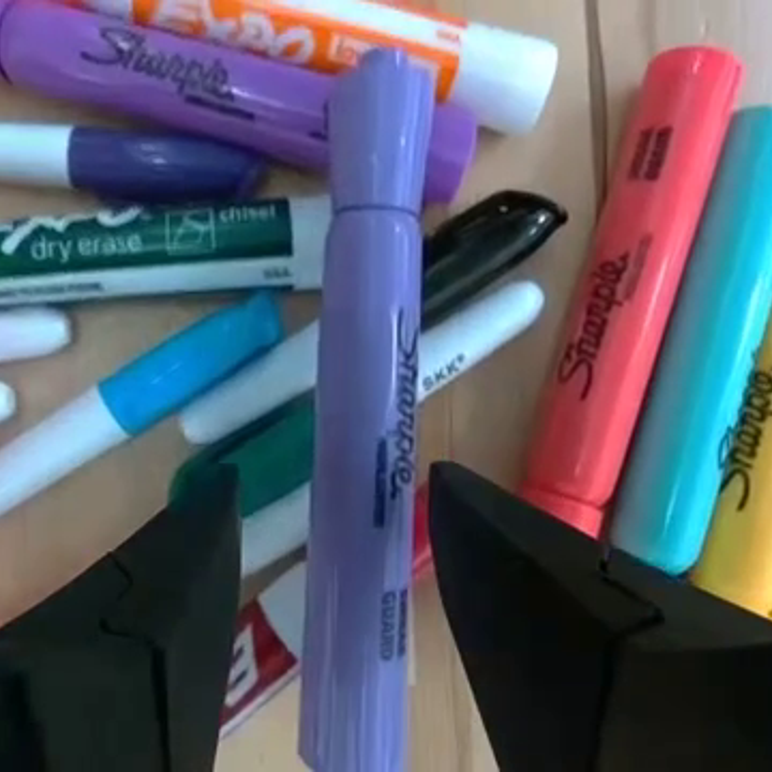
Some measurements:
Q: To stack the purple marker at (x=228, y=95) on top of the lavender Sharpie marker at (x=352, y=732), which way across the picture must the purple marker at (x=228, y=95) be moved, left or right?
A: right
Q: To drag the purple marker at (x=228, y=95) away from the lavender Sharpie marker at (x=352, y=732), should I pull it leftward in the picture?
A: yes
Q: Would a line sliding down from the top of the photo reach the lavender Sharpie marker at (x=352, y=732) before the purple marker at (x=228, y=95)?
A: no
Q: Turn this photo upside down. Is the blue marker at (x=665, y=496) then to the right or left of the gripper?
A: left
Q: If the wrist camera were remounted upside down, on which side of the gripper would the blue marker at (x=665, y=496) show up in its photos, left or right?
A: left
